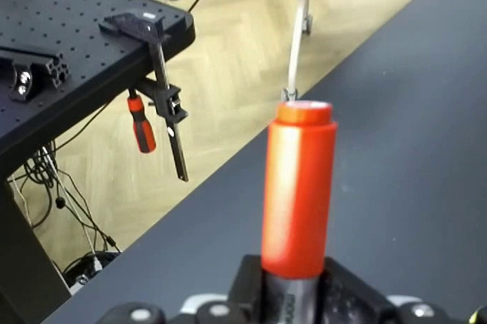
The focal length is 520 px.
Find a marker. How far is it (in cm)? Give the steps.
Position in the image: (302, 127)
Opposite edges: (262, 242), (324, 248)
Size in pixels = √((324 - 262)² + (248 - 242)²) = 62 px
Physical size ≈ 1.8 cm
Depth = focal length × physical size / size in pixels = 520 × 1.8 / 62 = 15.1 cm
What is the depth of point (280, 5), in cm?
222.3
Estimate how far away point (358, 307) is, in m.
0.129
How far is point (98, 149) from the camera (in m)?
1.784
